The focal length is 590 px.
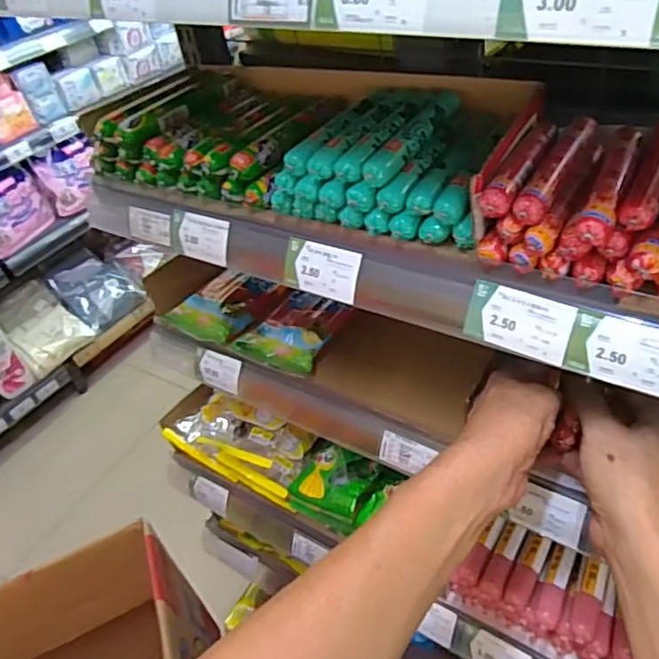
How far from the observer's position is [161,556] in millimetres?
679

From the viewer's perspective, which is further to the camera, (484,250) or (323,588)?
(484,250)

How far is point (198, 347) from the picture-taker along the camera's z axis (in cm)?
69.4

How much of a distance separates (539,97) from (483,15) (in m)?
0.23

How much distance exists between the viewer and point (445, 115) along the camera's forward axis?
1.609 feet

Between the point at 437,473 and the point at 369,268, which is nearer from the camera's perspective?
the point at 437,473

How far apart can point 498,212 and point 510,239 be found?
2.2 centimetres

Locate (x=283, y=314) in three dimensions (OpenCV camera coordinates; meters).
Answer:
(-0.051, -0.020, 0.691)

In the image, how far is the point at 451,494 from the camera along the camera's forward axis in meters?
0.35

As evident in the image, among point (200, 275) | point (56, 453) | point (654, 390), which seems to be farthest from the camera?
point (56, 453)

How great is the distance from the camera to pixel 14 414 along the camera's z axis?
151.7cm

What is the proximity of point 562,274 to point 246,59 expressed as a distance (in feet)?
1.69

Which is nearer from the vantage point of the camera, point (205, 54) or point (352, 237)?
point (352, 237)

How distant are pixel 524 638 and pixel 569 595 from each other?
0.07 meters

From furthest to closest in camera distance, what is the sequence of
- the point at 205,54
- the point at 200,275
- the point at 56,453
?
the point at 56,453 → the point at 200,275 → the point at 205,54

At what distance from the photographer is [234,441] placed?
750mm

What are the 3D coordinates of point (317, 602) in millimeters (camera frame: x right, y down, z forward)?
(-5, 137, 309)

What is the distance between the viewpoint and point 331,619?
0.997 feet

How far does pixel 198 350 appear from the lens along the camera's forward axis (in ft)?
2.28

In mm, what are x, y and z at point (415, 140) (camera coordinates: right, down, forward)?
(70, -152, 454)

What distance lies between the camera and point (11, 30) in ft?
4.48

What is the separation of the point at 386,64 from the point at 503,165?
0.25 m

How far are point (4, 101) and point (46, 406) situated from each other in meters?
0.76
